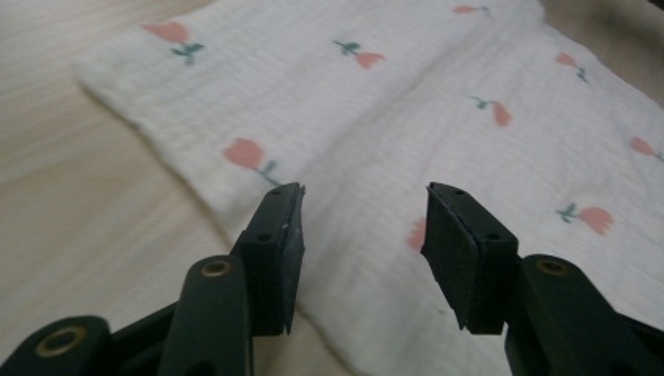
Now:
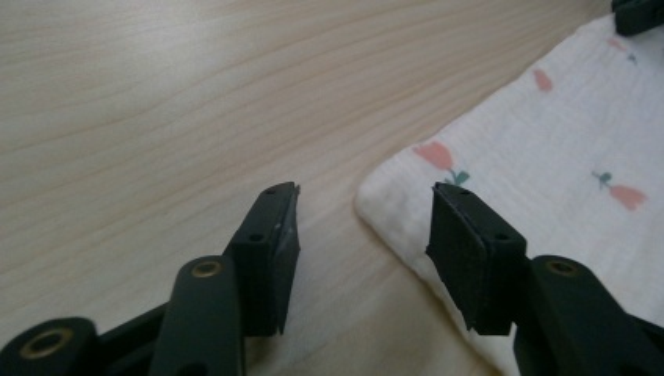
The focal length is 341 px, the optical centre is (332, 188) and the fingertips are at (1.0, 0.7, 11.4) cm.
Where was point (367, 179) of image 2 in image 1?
[83, 50]
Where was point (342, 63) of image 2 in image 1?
out of view
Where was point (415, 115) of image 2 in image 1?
out of view
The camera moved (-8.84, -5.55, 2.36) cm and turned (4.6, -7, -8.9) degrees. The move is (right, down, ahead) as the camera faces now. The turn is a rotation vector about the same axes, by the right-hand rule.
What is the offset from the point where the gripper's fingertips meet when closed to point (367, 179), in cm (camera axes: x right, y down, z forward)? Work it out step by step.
Match in image 1: (83, 50)
Lens distortion: small
Corrected for the turn = (83, 50) rotated by (-4.6, 7, 8.9) degrees = (167, 60)
Parallax in x = 167 - 367 = -200 px
Pixels from centre = 167 - 332 = -165 px
Depth = (focal length · move right - pixels from centre · move ahead) / parallax = (341 · (-8.84) - (-165) · 2.36) / (-200) = (-3014.44 - (-389.4)) / (-200) = -2625.04 / (-200) = 13.1 cm
Right of the camera = (x - centre x) · depth / focal length = (367 - 332) · 13.1 / 341 = 1.3 cm
Down from the camera = (y - centre y) · depth / focal length = (179 - 188) · 13.1 / 341 = -0.3 cm
Offset = (right, down, depth) - fingertips = (1.3, -0.3, 13.1) - (1.0, 0.7, 11.4) = (0.3, -1.0, 1.7) cm
If I closed now, would that point be between the fingertips? no
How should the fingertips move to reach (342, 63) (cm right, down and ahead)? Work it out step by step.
Match in image 1: out of view, so can't triangulate
Depth by eye ≈ 16.0 cm
Right of the camera = (x - centre x) · depth / focal length = (342 - 332) · 16.0 / 341 = 0.5 cm
Down from the camera = (y - centre y) · depth / focal length = (63 - 188) · 16.0 / 341 = -5.9 cm
Offset = (right, down, depth) - fingertips = (0.5, -5.9, 16.0) - (1.0, 0.7, 11.4) = (-0.5, -6.6, 4.6) cm
If I closed now, would that point be between the fingertips? no
